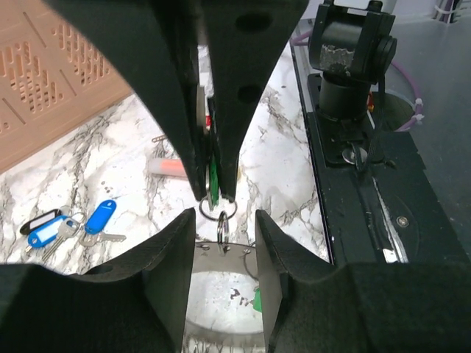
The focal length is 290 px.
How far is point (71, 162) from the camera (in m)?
0.41
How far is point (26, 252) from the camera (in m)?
0.32
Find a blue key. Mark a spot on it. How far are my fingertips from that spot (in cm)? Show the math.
Where the fingertips would meet: pixel (224, 216), depth ≈ 14.9 cm
Blue key: pixel (104, 212), depth ≈ 34.4 cm
Forward = object depth - fingertip depth = 34.4 - 14.9 = 19.5 cm
Right of the fingertips ≈ -15.4 cm
Down from the fingertips ≈ 2.1 cm
Straight-line distance = √(forward² + right² + down²) = √(19.5² + (-15.4)² + 2.1²) = 24.9 cm
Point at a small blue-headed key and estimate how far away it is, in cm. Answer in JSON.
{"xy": [45, 234], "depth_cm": 33.0}
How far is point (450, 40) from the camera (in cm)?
50.5
